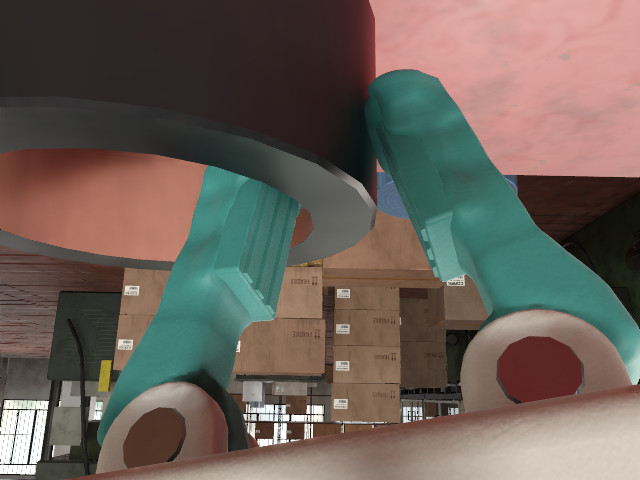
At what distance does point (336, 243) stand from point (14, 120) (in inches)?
3.09

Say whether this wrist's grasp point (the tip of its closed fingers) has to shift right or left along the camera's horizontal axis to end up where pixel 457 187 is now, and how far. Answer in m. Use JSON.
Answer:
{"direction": "right", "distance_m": 0.019}

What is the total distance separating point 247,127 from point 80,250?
8.9 cm

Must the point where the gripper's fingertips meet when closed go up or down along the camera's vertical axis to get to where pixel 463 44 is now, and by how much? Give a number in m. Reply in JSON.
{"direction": "up", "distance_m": 0.099}

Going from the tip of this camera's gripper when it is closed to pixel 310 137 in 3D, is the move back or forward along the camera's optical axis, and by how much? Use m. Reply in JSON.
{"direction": "back", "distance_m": 0.030}

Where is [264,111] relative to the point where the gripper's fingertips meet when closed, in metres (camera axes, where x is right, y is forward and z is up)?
(-0.012, -0.036, -0.002)

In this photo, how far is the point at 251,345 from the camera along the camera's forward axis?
371.7 cm

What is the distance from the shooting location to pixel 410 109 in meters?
0.101

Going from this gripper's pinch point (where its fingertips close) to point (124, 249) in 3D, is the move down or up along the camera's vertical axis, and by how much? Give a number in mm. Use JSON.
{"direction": "down", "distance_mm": 25}

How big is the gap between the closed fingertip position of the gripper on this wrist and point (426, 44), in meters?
0.253

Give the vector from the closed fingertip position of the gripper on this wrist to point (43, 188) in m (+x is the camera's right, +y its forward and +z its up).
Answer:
(-0.075, 0.024, -0.009)

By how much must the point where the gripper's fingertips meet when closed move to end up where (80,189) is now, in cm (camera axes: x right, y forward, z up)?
(-6.9, 3.3, -0.8)

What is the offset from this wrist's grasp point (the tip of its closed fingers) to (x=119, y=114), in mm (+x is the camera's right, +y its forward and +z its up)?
(-31, -44, -5)

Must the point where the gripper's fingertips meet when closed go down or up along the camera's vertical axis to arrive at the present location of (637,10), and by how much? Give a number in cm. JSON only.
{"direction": "up", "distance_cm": 10.7}

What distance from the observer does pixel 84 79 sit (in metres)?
0.076

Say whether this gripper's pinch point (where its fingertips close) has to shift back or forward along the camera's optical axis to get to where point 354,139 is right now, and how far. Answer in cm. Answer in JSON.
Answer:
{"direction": "back", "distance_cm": 1.8}

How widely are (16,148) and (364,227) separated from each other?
0.231 ft

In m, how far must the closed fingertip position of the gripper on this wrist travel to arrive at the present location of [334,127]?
0.024

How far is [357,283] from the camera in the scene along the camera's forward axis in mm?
3203

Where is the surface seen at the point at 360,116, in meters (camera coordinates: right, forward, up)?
(0.008, 0.106, 0.024)
